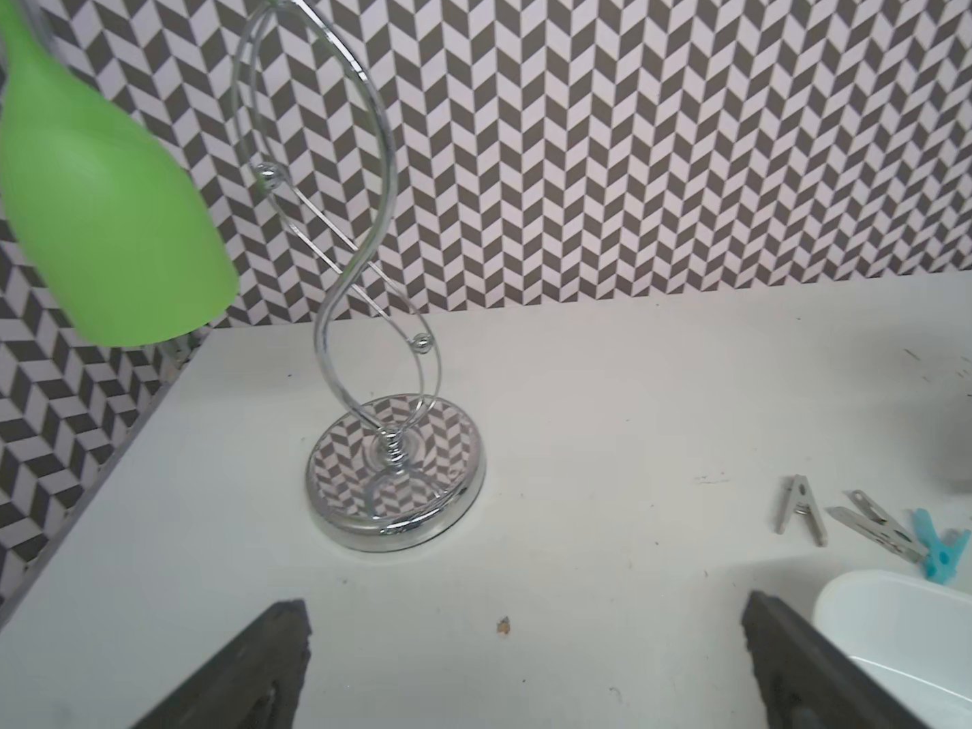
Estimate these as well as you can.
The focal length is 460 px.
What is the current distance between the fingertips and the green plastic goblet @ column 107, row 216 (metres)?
About 0.243 metres.

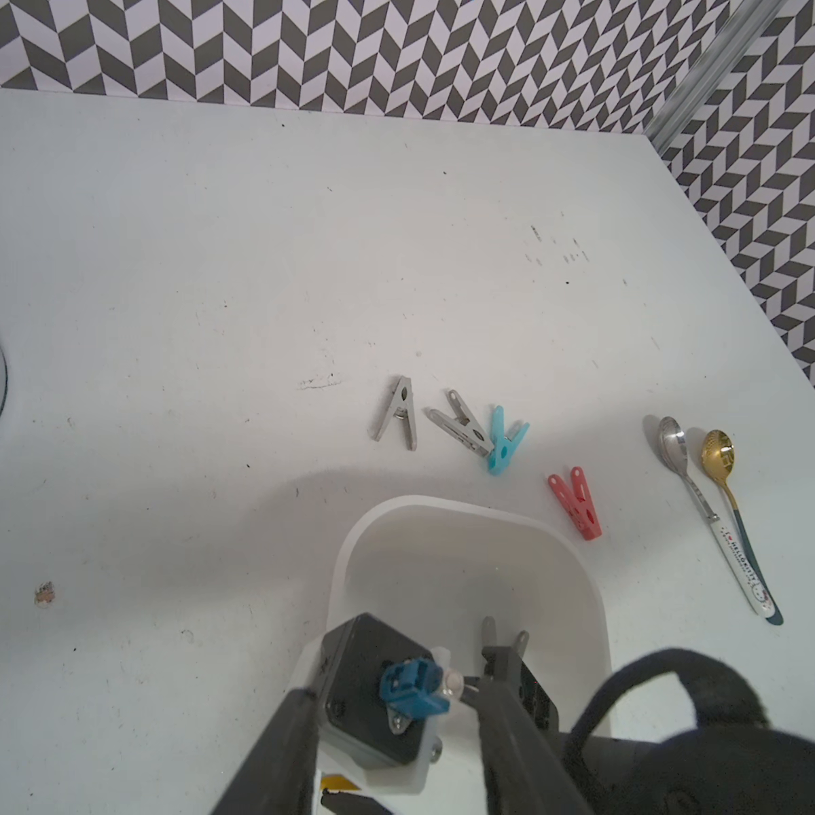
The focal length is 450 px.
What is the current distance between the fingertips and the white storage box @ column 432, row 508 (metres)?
About 0.182 metres.

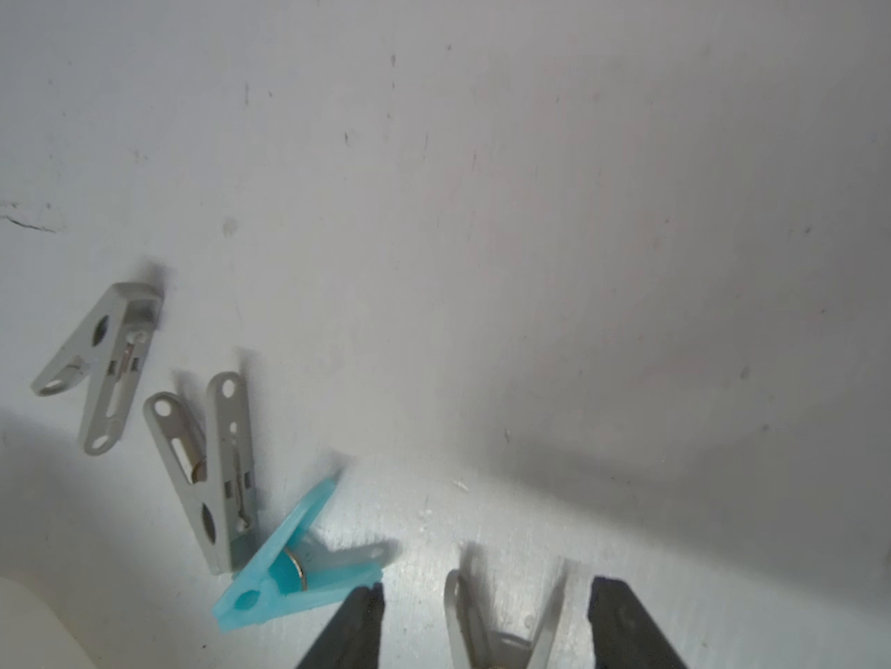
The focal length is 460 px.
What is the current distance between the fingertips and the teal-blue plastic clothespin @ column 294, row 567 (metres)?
About 0.072 metres.

